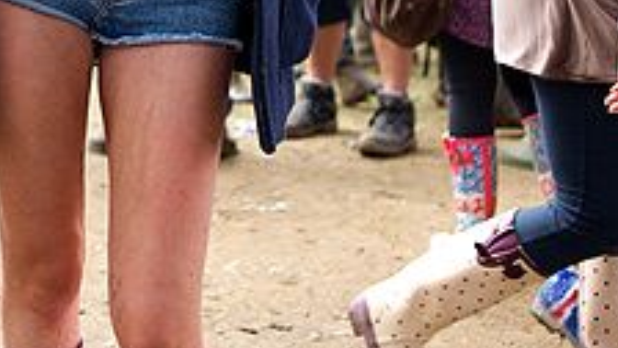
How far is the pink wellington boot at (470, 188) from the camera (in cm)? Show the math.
Edge pixels: (467, 137), (478, 224)
Physical size ≈ 23.5 cm
Size in the image = √((478 - 467)² + (224 - 137)²) = 88 px
Focal length ≈ 1750 px
Depth = focal length × physical size / size in the image = 1750 × 23.5 / 88 = 467.3 cm
